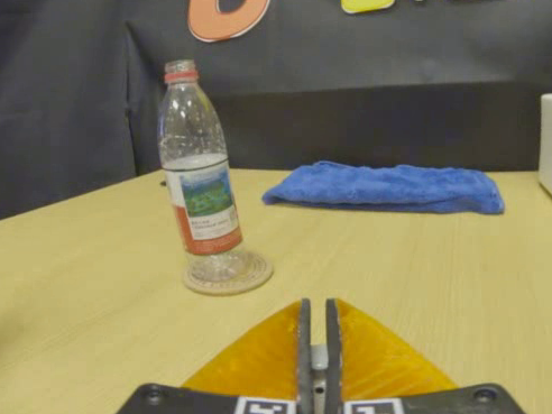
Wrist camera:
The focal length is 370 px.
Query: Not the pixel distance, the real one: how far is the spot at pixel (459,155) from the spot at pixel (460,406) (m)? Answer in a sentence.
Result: A string stretched from the spot at pixel (459,155) to the spot at pixel (460,406) would measure 0.615 metres.
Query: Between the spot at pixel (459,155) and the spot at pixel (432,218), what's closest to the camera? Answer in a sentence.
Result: The spot at pixel (459,155) and the spot at pixel (432,218) differ in depth, and the closer of them is the spot at pixel (432,218).
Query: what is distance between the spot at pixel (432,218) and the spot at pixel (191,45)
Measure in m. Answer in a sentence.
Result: Between the spot at pixel (432,218) and the spot at pixel (191,45), the distance is 0.795 metres.
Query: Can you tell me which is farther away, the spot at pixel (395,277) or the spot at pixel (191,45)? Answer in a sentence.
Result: Of the spot at pixel (395,277) and the spot at pixel (191,45), the one with the larger depth is the spot at pixel (191,45).
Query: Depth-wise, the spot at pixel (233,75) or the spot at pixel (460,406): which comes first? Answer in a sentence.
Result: Between the spot at pixel (233,75) and the spot at pixel (460,406), the lens is nearest to the spot at pixel (460,406).
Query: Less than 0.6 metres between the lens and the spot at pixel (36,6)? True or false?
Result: False
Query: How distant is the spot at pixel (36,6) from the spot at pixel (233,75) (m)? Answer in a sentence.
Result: The straight-line distance between the spot at pixel (233,75) and the spot at pixel (36,6) is 0.778 metres.
